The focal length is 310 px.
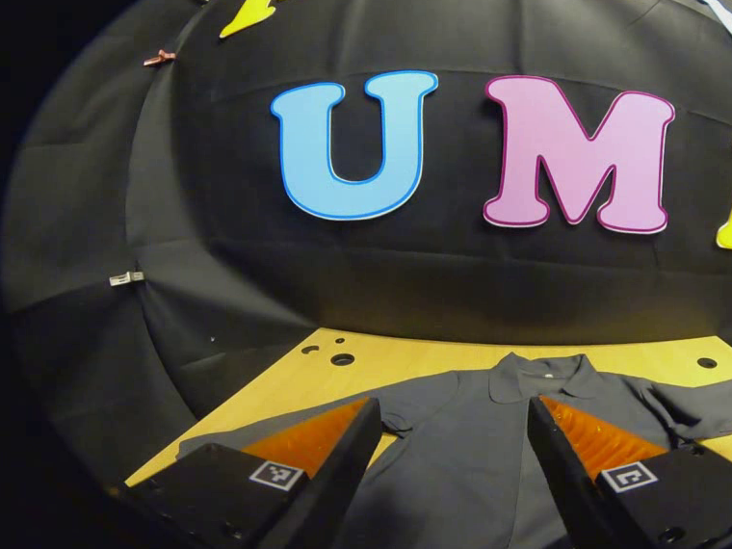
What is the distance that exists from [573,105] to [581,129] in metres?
0.050

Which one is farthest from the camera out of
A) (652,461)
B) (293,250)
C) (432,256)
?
(293,250)

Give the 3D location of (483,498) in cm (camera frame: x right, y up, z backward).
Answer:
(11.1, -31.0, -25.9)

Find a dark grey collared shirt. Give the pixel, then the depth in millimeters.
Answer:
[457, 480], 299 millimeters

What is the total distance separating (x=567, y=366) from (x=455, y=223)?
39.0cm

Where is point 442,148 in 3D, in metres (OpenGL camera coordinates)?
(0.118, 0.243, -0.472)

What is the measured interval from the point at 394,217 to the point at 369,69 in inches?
13.00

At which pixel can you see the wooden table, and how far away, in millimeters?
(418, 359), 612 millimeters

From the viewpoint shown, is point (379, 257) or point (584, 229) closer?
point (584, 229)

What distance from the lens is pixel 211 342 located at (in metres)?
0.766

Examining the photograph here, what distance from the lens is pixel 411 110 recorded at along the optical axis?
460 millimetres

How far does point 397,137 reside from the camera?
1.605ft

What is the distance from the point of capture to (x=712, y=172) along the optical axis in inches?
10.08

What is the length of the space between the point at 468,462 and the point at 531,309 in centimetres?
37.3

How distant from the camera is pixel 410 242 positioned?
1.901ft

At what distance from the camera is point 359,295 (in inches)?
26.93

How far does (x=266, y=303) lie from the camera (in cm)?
79.8

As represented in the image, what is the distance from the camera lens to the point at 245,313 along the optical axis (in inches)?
31.12

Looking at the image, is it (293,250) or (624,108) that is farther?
(293,250)
